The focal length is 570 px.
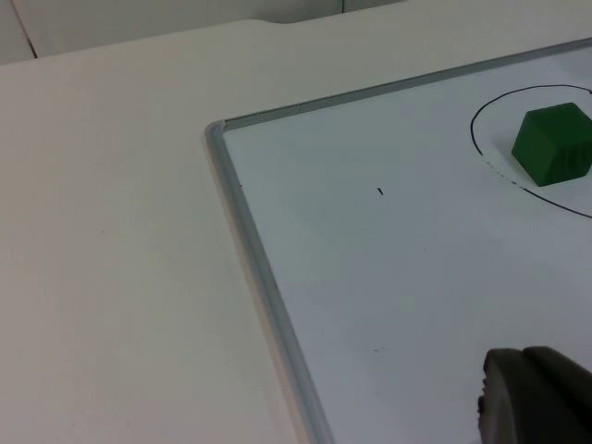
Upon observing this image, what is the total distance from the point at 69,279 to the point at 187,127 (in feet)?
0.68

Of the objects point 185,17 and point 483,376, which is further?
point 185,17

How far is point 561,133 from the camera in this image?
1.613ft

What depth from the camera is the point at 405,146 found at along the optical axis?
1.840 feet

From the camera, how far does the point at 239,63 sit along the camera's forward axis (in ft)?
2.19

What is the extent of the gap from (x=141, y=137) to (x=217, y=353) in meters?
0.27

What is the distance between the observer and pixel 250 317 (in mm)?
438

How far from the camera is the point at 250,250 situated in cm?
48.0

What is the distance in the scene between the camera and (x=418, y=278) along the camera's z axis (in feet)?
1.50

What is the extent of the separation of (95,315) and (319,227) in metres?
0.20

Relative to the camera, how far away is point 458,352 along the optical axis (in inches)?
16.23

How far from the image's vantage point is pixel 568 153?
0.49 metres

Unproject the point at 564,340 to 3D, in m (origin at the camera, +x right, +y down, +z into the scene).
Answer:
(0.193, 0.079, 0.417)

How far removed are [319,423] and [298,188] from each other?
224 millimetres

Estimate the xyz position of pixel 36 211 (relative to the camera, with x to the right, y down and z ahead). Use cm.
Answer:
(-23.8, -1.9, 51.8)

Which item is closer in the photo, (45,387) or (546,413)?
(546,413)

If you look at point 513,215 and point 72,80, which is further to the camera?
point 72,80
